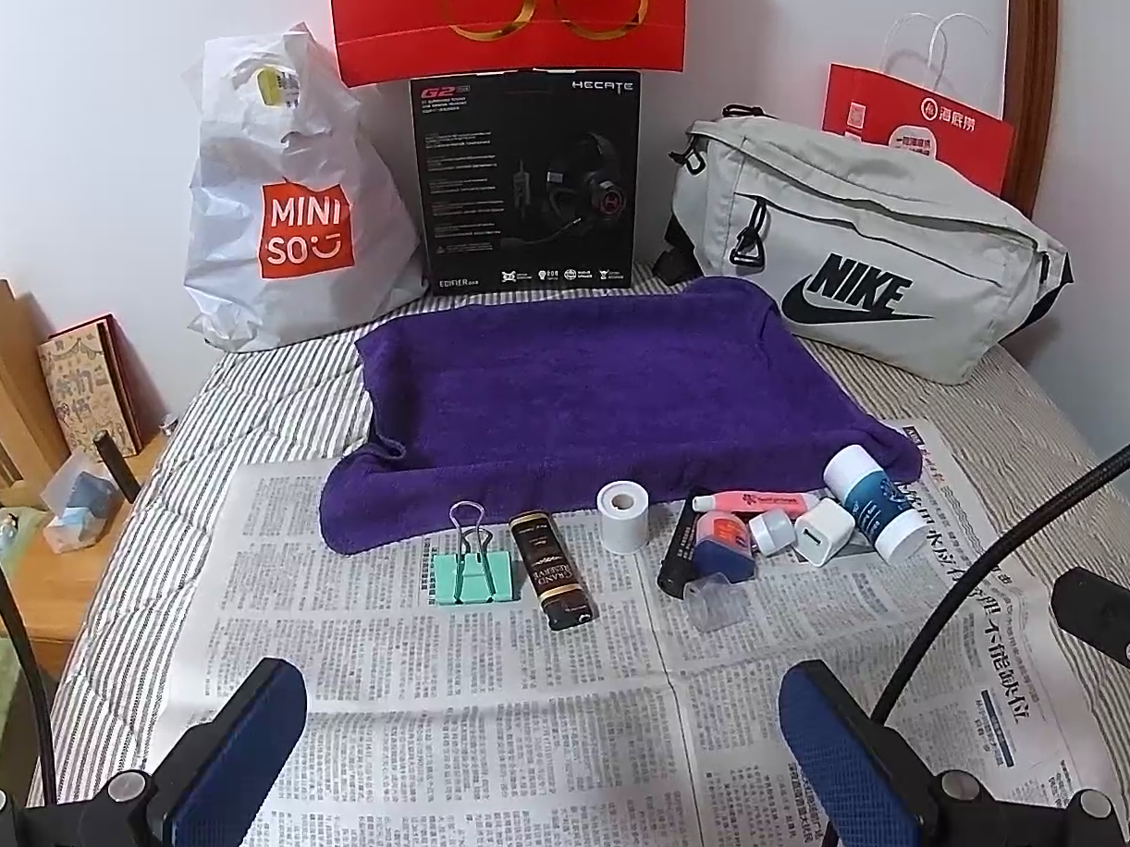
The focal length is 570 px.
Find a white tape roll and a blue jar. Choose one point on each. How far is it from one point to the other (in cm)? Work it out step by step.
White tape roll: at (624, 513), depth ≈ 30.5 cm
Blue jar: at (724, 549), depth ≈ 29.0 cm
Difference across the image ≈ 5.5 cm
Depth difference = 30.5 - 29.0 = 1.5 cm
Distance = sqrt(difference across the image^2 + depth difference^2) = sqrt(5.5^2 + 1.5^2) = 5.7 cm
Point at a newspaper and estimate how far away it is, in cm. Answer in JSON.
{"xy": [459, 784], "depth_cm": 22.3}
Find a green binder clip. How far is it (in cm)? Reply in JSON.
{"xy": [472, 570], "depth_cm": 30.0}
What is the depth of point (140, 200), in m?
0.511
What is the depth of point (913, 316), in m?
0.417
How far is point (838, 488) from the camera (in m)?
0.328
